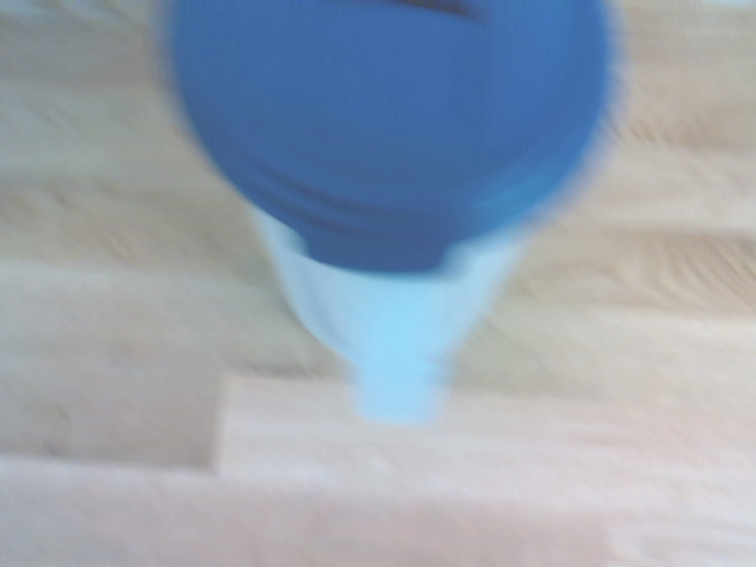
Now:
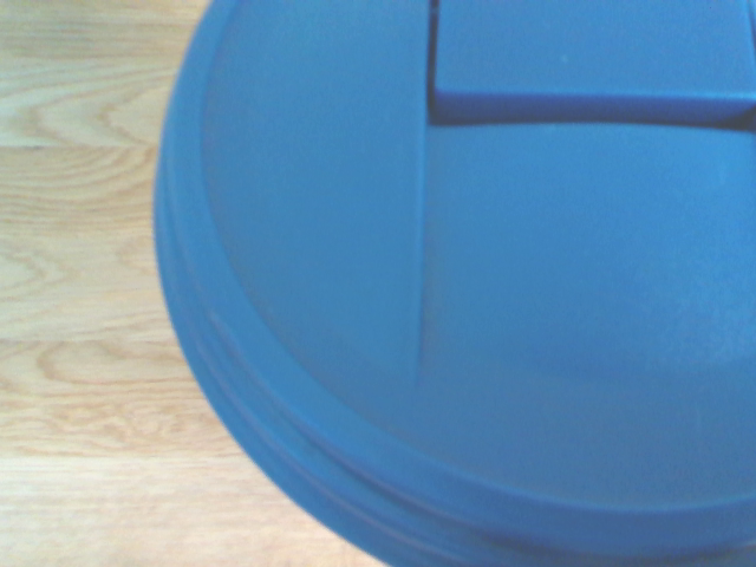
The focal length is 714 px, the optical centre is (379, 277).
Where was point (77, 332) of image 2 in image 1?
[82, 172]
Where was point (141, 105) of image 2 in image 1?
out of view
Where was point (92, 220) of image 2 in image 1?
[92, 80]
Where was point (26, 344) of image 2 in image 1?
[41, 180]
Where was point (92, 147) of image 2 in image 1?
[91, 16]
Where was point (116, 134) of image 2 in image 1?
[111, 5]
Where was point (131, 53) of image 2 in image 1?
out of view
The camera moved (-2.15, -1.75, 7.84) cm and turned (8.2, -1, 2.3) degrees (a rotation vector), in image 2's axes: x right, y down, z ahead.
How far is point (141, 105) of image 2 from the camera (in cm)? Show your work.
Match in image 1: out of view, so can't triangulate
Depth: about 35.7 cm
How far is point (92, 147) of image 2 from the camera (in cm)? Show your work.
Match in image 1: (91, 16)
Lens distortion: small
Corrected for the turn = (91, 16) rotated by (-8.2, 1, -2.3) degrees = (109, 139)
Disparity in x = 109 - 92 = 17 px
Pixels from centre = 109 - 379 = -270 px
Depth = (focal length * move right - pixels from centre * move ahead) / disparity = (714 * (-2.15) - (-270) * 7.84) / 17 = (-1535.1 - (-2116.8)) / 17 = 581.7 / 17 = 34.2 cm
